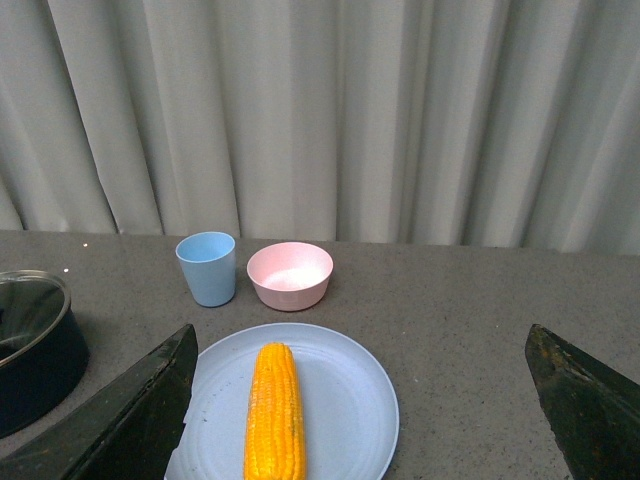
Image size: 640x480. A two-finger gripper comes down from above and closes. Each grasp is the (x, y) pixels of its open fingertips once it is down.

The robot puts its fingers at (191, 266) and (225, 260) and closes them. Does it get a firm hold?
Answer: No

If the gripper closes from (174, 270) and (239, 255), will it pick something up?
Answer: Yes

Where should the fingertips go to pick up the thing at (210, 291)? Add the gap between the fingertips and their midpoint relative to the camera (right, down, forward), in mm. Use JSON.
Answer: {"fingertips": [[174, 269], [241, 257]], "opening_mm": 90, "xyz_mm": [-153, 25, 544]}

